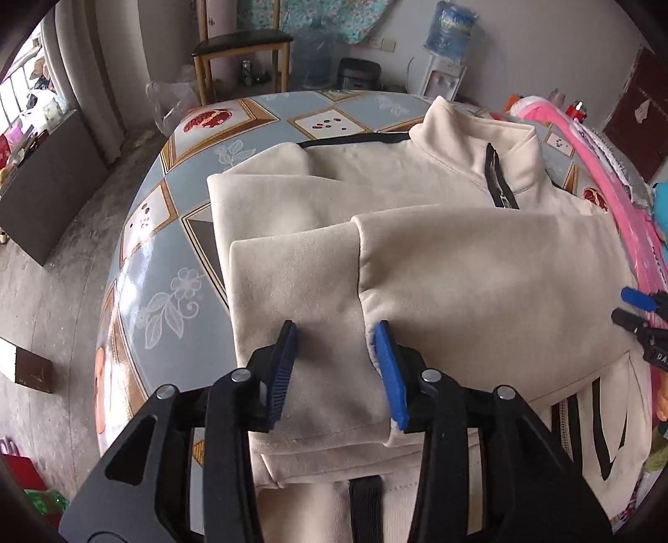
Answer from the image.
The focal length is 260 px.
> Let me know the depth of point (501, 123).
In this image, the depth of point (501, 123) is roughly 243 mm.
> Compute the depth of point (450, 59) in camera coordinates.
Seen from the camera, point (450, 59) lies at a depth of 1035 mm.
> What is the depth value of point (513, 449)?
Point (513, 449) has a depth from the camera of 43 mm.
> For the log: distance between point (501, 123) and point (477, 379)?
Measured in 3D, the distance from point (501, 123) to point (477, 379) is 307 mm.
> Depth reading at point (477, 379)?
Point (477, 379) sits 121 mm from the camera.
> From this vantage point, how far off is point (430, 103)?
The distance between the camera and point (430, 103) comes out to 309 mm.
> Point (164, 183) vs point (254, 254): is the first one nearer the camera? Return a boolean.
false
